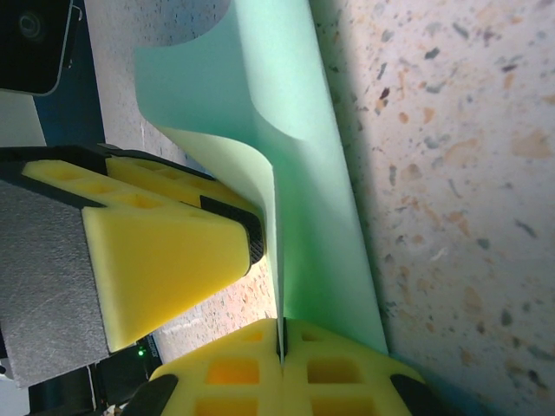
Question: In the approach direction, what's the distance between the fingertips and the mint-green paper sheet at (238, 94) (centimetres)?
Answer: 3.8

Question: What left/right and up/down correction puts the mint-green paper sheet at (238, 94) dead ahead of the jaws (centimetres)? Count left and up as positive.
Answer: 1.4, 5.9

